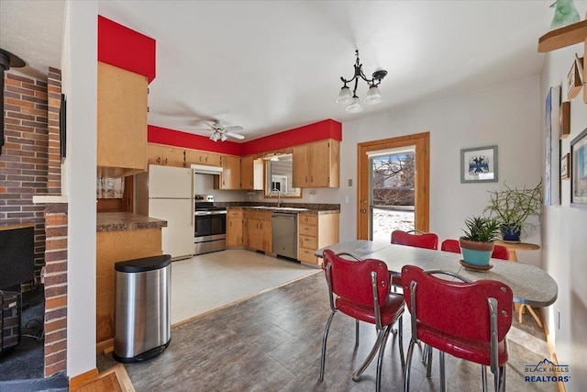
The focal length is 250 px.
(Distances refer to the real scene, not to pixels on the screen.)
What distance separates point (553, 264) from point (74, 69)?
12.5 feet

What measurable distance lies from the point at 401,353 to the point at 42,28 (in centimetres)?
356

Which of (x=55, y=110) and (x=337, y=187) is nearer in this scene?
(x=55, y=110)

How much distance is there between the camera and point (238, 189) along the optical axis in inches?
247

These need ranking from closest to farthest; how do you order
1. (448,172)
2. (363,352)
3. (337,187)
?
(363,352), (448,172), (337,187)

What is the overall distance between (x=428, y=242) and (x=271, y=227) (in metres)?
3.18

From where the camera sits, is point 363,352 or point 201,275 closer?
point 363,352

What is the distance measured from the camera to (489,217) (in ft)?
9.80

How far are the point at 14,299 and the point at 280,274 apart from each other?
283cm

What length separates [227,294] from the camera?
119 inches

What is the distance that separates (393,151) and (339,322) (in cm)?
273

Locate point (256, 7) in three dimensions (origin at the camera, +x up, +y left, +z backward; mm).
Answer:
(1347, 266, -1759)

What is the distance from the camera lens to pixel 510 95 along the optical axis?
9.43 feet

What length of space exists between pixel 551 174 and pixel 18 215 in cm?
471

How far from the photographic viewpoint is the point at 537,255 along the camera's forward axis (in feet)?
9.13

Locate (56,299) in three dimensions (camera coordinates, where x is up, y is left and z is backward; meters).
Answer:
(-0.64, 1.47, -1.53)

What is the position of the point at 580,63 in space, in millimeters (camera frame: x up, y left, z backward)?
(574, -1245, -1066)

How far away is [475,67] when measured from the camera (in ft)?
8.45

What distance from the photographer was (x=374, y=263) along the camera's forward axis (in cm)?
142

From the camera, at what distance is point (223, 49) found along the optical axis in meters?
2.28

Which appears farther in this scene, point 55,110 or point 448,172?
point 448,172

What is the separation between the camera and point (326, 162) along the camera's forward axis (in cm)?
440

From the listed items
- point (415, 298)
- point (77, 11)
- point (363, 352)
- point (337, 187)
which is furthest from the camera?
point (337, 187)
